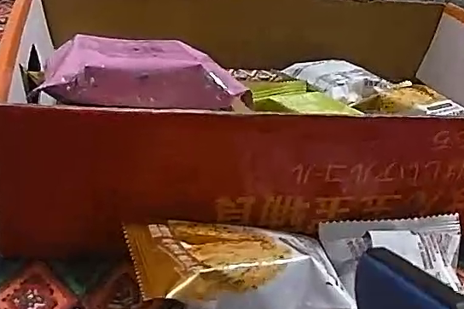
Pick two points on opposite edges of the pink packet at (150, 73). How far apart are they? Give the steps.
Real size ≈ 8.0 cm
Edges: (46, 67), (234, 78)
Apparent size = √((234 - 46)² + (78 - 67)²) = 188 px
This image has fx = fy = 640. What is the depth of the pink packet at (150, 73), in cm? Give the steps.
Depth = focal length × real size / apparent size = 640 × 8.0 / 188 = 27.2 cm
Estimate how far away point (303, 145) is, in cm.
24.4
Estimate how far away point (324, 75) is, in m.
0.426
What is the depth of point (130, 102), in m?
0.261
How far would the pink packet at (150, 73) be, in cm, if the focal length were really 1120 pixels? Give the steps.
Depth = focal length × real size / apparent size = 1120 × 8.0 / 188 = 47.7 cm
